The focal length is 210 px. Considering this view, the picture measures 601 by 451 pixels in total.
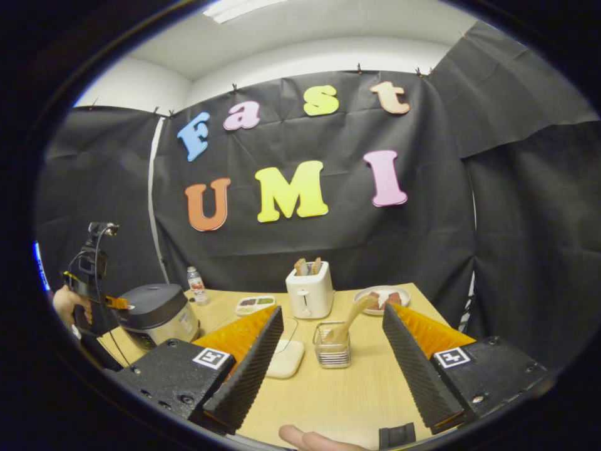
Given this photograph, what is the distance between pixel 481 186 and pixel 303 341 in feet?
3.349

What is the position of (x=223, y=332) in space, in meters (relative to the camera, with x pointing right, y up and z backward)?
(-0.050, -0.072, -0.099)

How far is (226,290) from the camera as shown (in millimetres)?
1018

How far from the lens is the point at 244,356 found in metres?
0.077

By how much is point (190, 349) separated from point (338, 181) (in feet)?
3.081

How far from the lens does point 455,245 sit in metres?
0.759

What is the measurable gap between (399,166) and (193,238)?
1.144m

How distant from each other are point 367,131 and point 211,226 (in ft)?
3.257

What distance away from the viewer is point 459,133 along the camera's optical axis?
69.6cm

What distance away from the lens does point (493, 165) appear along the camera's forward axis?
521 mm

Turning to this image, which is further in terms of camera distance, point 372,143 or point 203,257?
point 203,257

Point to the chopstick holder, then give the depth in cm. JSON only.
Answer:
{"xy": [332, 346], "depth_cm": 32.3}

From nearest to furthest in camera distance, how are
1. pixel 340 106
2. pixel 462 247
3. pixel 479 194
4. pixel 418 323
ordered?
pixel 418 323, pixel 479 194, pixel 462 247, pixel 340 106

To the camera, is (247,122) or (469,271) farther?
(247,122)

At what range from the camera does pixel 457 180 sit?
748 millimetres

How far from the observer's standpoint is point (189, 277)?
743 millimetres

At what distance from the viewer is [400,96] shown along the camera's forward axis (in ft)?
2.764

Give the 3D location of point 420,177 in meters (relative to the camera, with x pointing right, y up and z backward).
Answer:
(0.568, 0.269, -0.820)
